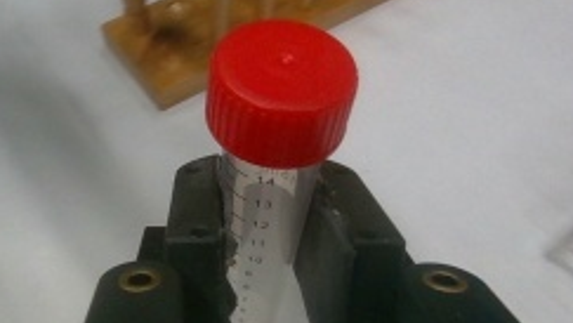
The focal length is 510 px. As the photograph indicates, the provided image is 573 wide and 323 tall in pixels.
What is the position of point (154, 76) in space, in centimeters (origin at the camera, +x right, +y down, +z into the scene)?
(-7.0, -4.5, 26.3)

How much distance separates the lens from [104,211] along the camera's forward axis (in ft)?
0.752

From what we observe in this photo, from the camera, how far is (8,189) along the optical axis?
0.230m

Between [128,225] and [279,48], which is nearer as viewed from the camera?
[279,48]

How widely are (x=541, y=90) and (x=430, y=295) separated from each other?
26.6 cm

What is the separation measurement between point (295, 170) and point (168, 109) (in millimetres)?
208

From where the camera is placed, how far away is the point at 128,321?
6.1 cm

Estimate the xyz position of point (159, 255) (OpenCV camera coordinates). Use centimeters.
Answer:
(-2.2, 1.6, 8.7)

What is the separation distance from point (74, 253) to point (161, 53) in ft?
0.391

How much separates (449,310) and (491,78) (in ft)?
0.858

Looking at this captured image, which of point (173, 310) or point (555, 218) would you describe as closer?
point (173, 310)

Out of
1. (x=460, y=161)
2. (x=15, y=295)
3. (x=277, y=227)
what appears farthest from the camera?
(x=460, y=161)

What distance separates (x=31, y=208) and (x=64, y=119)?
5.7cm

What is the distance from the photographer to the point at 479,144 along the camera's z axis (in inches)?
10.79

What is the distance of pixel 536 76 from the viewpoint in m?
0.309

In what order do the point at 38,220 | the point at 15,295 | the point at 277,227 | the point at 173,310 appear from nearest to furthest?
1. the point at 173,310
2. the point at 277,227
3. the point at 15,295
4. the point at 38,220

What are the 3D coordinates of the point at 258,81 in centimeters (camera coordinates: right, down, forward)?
(-0.4, -1.0, 6.2)

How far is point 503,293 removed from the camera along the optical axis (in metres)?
0.225

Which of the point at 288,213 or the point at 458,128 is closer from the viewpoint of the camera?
the point at 288,213

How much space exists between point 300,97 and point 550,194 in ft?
0.763

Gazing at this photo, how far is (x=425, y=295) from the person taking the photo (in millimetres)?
71

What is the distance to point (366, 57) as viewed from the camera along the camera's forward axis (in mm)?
308

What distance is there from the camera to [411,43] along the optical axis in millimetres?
318
